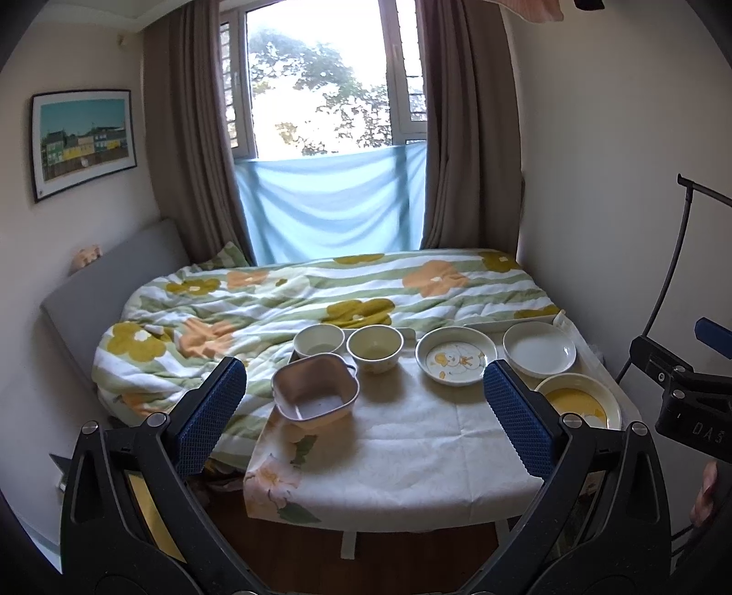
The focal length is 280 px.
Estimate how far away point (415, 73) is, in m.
1.30
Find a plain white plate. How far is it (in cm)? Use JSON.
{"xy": [539, 349], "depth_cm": 53.2}
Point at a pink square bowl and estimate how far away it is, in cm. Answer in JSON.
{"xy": [314, 392], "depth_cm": 50.9}
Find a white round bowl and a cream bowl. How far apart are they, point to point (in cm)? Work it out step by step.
White round bowl: at (318, 341), depth: about 61.7 cm
Cream bowl: at (375, 348), depth: about 58.9 cm
Offset across the image: about 12.7 cm
Depth offset = 61.7 - 58.9 = 2.8 cm
Total distance = sqrt(offset across the image^2 + depth offset^2) = sqrt(12.7^2 + 2.8^2) = 13.0 cm
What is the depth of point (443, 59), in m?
1.08
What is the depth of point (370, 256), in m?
1.43
